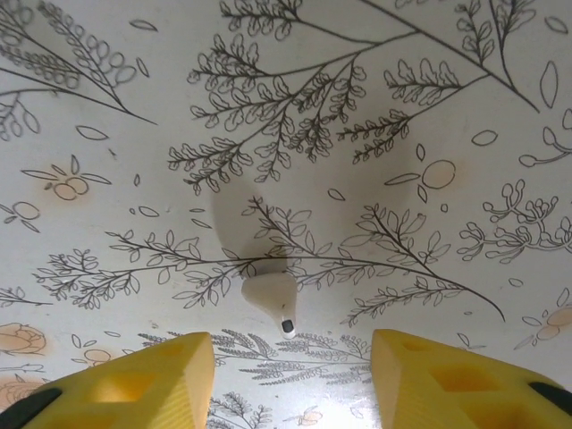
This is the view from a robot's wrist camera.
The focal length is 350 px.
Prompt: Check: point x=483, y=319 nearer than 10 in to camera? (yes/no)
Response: Yes

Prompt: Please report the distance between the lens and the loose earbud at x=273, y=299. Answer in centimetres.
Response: Maybe 10.0 cm.

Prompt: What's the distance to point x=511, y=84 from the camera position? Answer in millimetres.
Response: Roughly 80 mm.

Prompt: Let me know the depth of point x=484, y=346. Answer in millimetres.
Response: Point x=484, y=346 sits about 142 mm away.

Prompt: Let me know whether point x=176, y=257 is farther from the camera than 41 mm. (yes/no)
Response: Yes

